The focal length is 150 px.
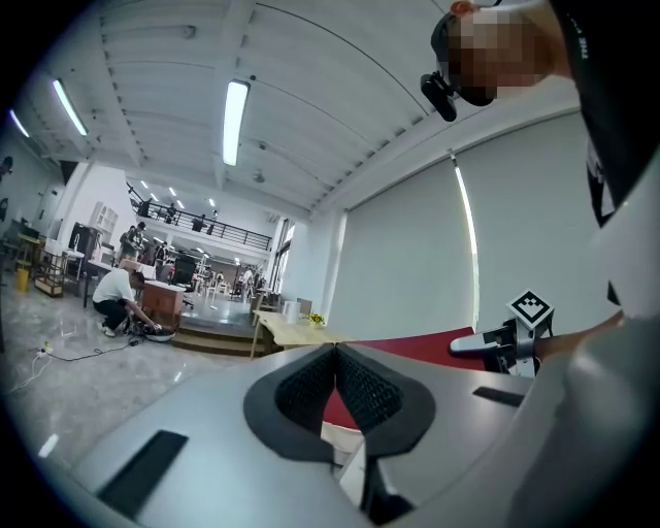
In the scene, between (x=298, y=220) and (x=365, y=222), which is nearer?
(x=365, y=222)

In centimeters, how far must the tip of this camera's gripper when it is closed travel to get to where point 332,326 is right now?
220.0

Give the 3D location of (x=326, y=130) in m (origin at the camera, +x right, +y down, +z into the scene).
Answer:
(-0.069, -1.539, 1.441)

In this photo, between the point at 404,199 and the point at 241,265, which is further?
the point at 241,265

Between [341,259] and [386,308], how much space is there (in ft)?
3.507

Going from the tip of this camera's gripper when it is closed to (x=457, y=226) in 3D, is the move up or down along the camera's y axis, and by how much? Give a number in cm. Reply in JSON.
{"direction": "up", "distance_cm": 37.5}

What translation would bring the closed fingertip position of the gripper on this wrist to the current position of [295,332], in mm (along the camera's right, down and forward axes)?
(-334, 536, 1185)

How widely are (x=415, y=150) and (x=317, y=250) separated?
201.2cm

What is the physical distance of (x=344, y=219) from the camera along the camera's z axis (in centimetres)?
248.7

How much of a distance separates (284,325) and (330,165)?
2.135 meters

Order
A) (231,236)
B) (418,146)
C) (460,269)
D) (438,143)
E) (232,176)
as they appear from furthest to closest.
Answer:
(231,236) → (232,176) → (418,146) → (438,143) → (460,269)

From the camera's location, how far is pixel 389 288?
1522 mm

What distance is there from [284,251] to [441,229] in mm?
4241

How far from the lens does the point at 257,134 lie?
1.493m

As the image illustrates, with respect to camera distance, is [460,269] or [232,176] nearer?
[460,269]

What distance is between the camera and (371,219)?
1.966m

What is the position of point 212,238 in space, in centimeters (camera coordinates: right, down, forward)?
(-379.0, -86.5, 421.2)

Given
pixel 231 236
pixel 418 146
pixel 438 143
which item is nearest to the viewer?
pixel 438 143

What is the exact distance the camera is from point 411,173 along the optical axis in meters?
1.492

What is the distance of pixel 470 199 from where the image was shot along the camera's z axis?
956 mm

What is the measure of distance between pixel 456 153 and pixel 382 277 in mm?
1486

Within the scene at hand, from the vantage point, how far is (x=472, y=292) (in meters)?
0.878

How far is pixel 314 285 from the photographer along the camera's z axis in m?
2.470

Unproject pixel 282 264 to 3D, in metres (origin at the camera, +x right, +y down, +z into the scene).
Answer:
(-1.541, -0.043, 4.638)

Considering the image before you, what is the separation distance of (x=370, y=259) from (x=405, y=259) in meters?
0.478

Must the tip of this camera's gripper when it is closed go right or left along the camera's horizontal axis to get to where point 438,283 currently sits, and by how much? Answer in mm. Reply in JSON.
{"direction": "right", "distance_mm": 847}

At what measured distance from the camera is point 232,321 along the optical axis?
279.4cm
